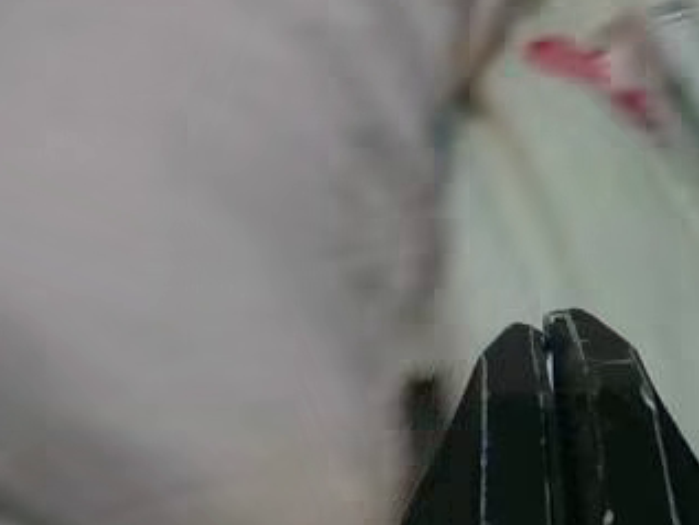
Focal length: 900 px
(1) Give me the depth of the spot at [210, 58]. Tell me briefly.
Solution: Around 257 mm.
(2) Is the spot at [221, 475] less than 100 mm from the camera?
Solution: No
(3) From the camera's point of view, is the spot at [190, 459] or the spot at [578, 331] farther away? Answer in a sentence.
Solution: It would be the spot at [190, 459].
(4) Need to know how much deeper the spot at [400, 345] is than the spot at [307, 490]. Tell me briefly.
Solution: By about 37 mm.
